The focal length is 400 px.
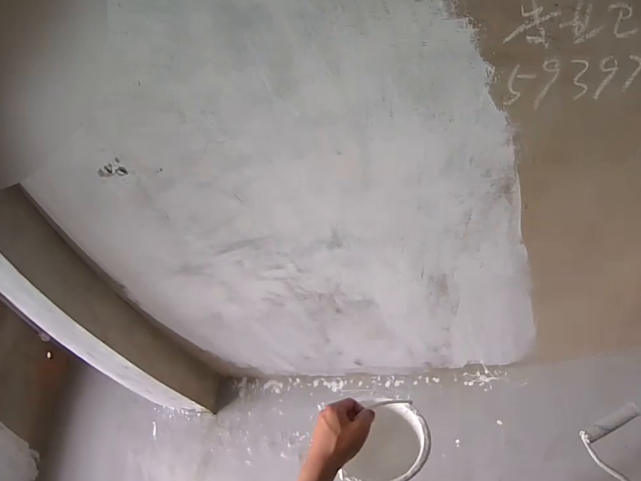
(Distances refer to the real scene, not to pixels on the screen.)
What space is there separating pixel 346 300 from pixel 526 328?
0.65m

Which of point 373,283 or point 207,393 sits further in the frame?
point 207,393

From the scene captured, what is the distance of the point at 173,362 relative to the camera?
177.9 centimetres

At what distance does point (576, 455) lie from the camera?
45.35 inches

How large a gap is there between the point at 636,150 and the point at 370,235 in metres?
0.67

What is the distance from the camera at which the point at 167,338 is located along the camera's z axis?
68.68 inches

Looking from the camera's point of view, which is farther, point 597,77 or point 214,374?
point 214,374

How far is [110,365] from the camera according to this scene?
1590 mm

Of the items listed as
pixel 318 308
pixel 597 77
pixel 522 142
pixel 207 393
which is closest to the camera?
pixel 597 77

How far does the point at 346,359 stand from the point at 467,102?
1228 mm

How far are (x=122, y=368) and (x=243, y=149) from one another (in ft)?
4.47

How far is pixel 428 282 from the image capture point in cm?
109.6

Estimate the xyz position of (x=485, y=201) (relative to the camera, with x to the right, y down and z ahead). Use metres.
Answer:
(0.362, -0.088, 0.820)

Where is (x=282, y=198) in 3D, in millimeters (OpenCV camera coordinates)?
(-94, -97, 946)

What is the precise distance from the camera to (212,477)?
5.722 feet

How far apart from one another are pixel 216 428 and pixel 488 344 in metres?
1.46

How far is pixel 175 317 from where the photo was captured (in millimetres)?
1629

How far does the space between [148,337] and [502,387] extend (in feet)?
5.19

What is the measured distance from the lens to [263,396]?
1935 millimetres

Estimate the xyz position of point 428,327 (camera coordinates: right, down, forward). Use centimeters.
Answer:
(35.9, 29.8, 129.8)

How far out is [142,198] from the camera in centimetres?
105.3

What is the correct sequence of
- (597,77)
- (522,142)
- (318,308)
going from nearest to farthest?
(597,77) < (522,142) < (318,308)

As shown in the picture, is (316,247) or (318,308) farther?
(318,308)
